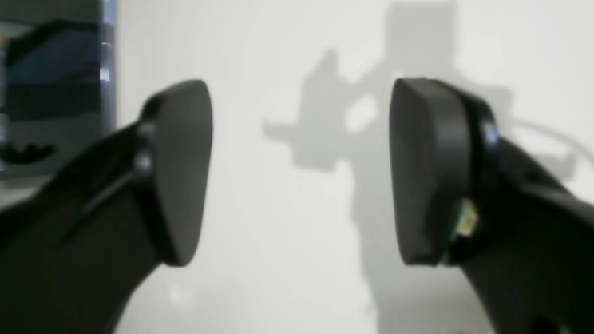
Operator: how far away is the spot located at (48, 66) from the camera in this shot
Tell me briefly.
Robot: The camera is 504 mm from the spot located at (48, 66).
Operator: At what distance from the camera does the spot at pixel (283, 109) appear? Tell me briefly.
Robot: Roughly 325 mm.
Operator: I want to know how far the spot located at (48, 66) is from the spot at pixel (503, 27). Tell me briefly.
Robot: I get 486 mm.
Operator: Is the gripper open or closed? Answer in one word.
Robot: Open
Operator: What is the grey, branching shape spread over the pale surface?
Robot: It is a shadow cast on the pale surface.
Operator: Out of the spot at pixel (503, 27) and the spot at pixel (246, 181), which is closer in? Tell me briefly.
Robot: The spot at pixel (503, 27), it seems.
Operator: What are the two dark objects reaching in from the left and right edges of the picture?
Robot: They are the fingers of a gripper.
